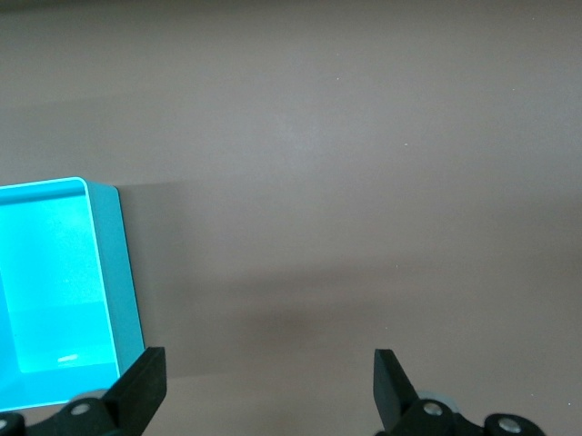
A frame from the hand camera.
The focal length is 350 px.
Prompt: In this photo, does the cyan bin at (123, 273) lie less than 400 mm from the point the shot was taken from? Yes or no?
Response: no

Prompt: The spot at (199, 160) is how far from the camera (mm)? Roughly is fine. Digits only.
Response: 572

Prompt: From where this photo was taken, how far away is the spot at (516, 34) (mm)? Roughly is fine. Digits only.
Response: 544

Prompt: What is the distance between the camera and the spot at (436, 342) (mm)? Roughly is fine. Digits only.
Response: 595

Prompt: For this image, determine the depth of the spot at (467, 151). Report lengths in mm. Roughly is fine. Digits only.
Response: 563

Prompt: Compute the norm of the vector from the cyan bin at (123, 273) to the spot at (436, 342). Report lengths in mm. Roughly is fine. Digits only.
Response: 527

